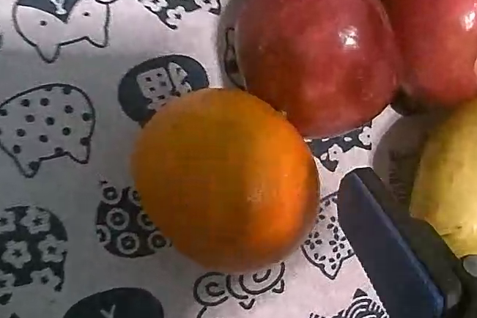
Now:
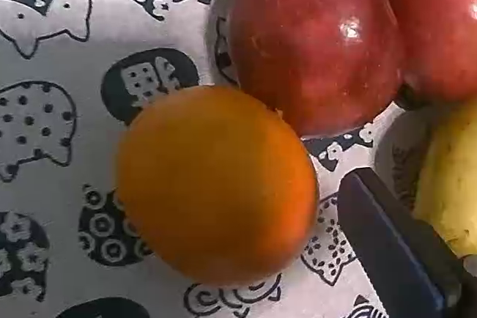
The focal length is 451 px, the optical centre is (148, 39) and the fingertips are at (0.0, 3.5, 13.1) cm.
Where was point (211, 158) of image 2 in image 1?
[218, 156]
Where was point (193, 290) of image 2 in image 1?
[203, 281]
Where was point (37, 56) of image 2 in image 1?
[58, 60]
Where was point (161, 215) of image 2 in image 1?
[171, 209]
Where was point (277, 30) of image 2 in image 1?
[281, 38]
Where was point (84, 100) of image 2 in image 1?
[102, 102]
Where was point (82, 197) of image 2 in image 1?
[99, 192]
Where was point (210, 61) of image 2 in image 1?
[220, 68]
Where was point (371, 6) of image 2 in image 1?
[369, 16]
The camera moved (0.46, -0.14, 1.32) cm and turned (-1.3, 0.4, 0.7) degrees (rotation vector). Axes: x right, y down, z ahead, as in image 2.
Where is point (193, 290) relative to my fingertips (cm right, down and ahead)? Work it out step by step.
In image 1: (203, 281)
Lens distortion: noticeable, but triangulation still works here
Corrected for the turn = (203, 281) rotated by (1.3, -0.4, -0.7) degrees = (202, 267)
Parallax in y = 267 − 290 = -23 px
Pixels from centre = 267 − 39 = 228 px
Depth = (focal length × move down − pixels from centre × move ahead) ÷ parallax = (451 × (-0.14) − 228 × 1.32) ÷ (-23) = (-63.14 − 300.96) ÷ (-23) = -364.1 ÷ (-23) = 15.8 cm
Right of the camera ≈ 1.8 cm
Down from the camera ≈ 9.9 cm
Offset = (right, down, depth) − fingertips = (1.8, 9.9, 15.8) − (0.0, 3.5, 13.1) = (1.8, 6.4, 2.7) cm
Between the fingers? no
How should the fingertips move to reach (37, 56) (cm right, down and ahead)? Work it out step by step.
In image 1: (58, 60)
Lens distortion: small
Corrected for the turn = (58, 60) rotated by (1.3, -0.4, -0.7) degrees = (55, 51)
Parallax in x = 55 − 37 = 18 px
Pixels from centre = 55 − 148 = -93 px
Depth = (focal length × move right − pixels from centre × move ahead) ÷ parallax = (451 × 0.46 − (-93) × 1.32) ÷ 18 = (207.46 − (-122.76)) ÷ 18 = 330.22 ÷ 18 = 18.3 cm
Right of the camera = (x − centre x) × depth ÷ focal length = (37 − 148) × 18.3 ÷ 451 = -4.5 cm
Down from the camera = (y − centre y) × depth ÷ focal length = (56 − 39) × 18.3 ÷ 451 = 0.7 cm
Offset = (right, down, depth) − fingertips = (-4.5, 0.7, 18.3) − (0.0, 3.5, 13.1) = (-4.5, -2.8, 5.2) cm
Between the fingers? no
